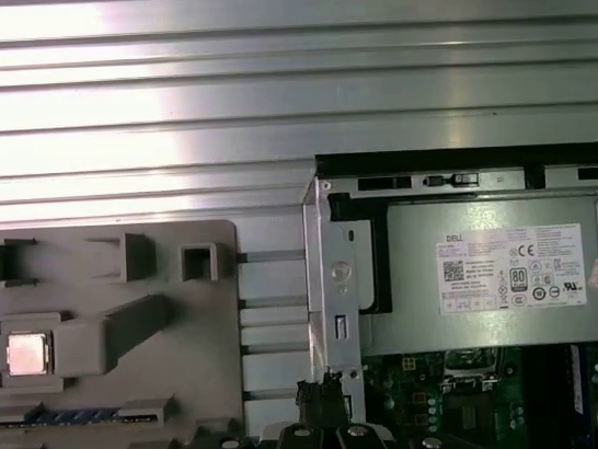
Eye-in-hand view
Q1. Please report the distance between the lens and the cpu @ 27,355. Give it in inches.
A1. The camera is 13.7 inches from the cpu @ 27,355.

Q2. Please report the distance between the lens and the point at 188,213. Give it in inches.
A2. The camera is 14.9 inches from the point at 188,213.

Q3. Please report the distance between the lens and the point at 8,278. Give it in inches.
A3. The camera is 14.3 inches from the point at 8,278.

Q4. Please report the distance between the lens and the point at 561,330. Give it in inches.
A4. The camera is 8.8 inches from the point at 561,330.

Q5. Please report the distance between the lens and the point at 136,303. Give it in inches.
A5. The camera is 12.3 inches from the point at 136,303.

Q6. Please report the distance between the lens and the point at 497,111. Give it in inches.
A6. The camera is 15.4 inches from the point at 497,111.

